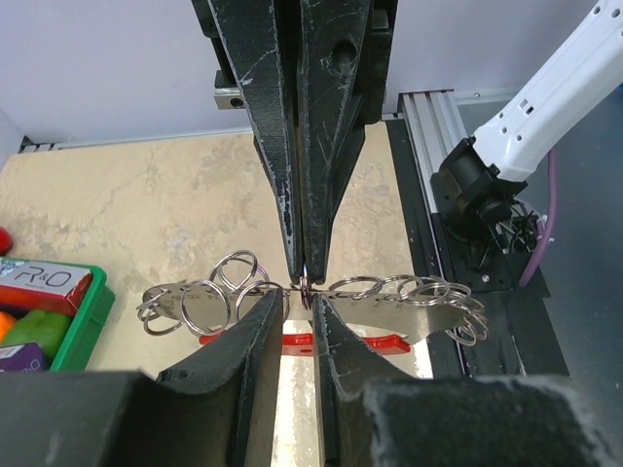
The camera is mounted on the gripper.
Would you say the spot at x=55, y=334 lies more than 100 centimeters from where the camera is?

no

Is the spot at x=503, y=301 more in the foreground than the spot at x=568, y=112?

no

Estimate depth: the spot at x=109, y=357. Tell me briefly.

The spot at x=109, y=357 is at a depth of 48.9 centimeters.

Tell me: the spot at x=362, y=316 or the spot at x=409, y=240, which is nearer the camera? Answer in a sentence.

Of the spot at x=362, y=316 and the spot at x=409, y=240, the camera is closer to the spot at x=362, y=316.

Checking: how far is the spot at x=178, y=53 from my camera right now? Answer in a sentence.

The spot at x=178, y=53 lies at roughly 61.4 centimeters from the camera.

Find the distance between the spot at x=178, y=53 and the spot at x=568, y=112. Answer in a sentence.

In the real scene, the spot at x=178, y=53 and the spot at x=568, y=112 are separated by 56.2 centimeters, point to point.

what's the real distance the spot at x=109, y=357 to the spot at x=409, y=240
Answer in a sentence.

The real-world distance between the spot at x=109, y=357 and the spot at x=409, y=240 is approximately 43.5 centimeters.

